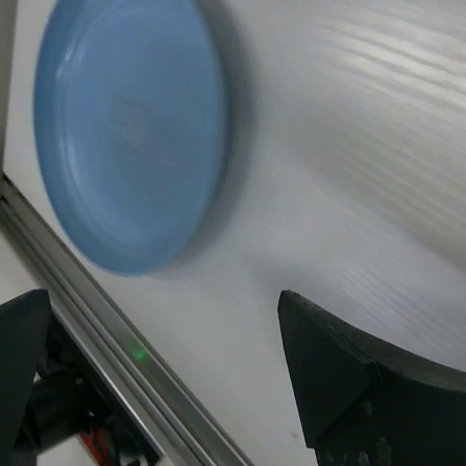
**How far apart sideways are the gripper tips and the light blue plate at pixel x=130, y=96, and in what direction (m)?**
For the light blue plate at pixel x=130, y=96: 0.027 m to the left.

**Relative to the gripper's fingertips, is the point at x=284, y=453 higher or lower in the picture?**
In the picture, the point at x=284, y=453 appears lower than the gripper's fingertips.

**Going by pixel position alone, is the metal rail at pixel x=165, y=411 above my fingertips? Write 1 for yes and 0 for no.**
0.

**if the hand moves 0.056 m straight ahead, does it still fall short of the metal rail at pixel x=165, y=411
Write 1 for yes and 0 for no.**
0

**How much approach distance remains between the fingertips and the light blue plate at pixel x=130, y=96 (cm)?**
17.3 cm from the fingertips.

